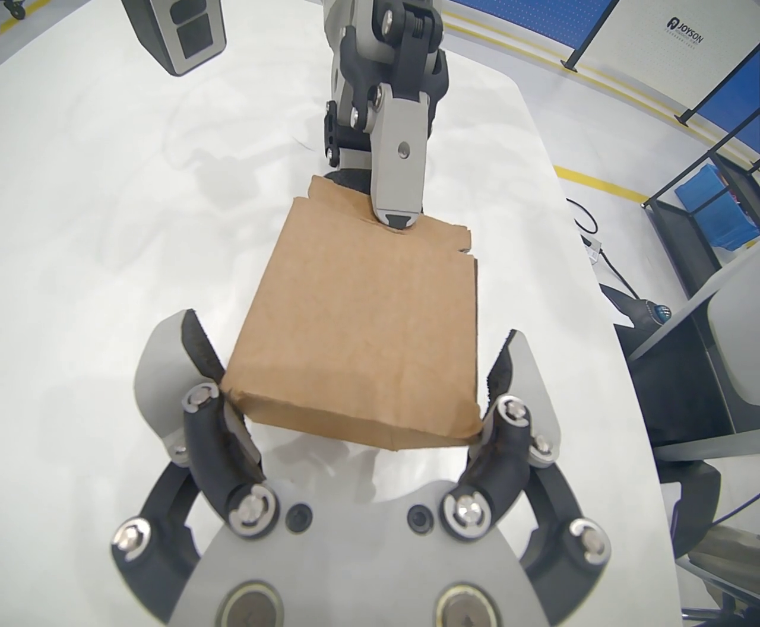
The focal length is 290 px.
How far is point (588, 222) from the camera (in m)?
1.329
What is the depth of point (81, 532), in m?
0.108
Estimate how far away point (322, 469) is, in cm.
14.5
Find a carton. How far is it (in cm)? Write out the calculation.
Position in the image: (362, 321)
Edge pixels: (257, 288), (475, 363)
Size in the image = sqrt((475 - 257)^2 + (363 - 288)^2) = 231 px
Actual size: about 8.0 cm
Depth = focal length * actual size / size in the image = 290 * 8.0 / 231 = 10.0 cm
